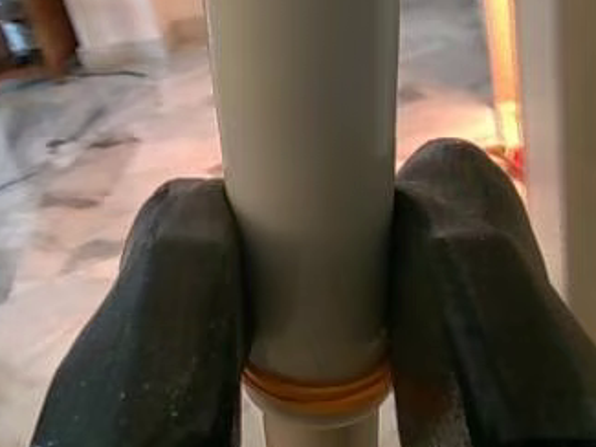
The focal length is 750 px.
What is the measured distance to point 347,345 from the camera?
0.093 metres

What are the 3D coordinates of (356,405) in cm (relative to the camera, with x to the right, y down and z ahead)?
(0.7, 2.3, 9.8)

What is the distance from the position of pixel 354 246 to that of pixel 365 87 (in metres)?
0.018

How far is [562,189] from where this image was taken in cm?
75.3

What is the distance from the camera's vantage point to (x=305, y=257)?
86mm

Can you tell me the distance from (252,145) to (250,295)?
1.9 cm

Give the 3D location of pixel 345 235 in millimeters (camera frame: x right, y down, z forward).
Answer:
(5, 1, 85)

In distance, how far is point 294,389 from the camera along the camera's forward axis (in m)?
0.096

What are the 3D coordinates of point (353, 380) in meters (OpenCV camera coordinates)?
(0.007, 0.019, 0.095)

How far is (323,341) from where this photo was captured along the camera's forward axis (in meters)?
0.092

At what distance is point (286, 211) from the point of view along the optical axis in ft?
0.276

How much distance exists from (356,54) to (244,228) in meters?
0.024

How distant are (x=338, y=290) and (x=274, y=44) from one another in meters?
0.031

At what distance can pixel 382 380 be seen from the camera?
3.92 inches

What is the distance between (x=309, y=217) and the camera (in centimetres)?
8.4

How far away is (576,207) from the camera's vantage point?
2.486 ft
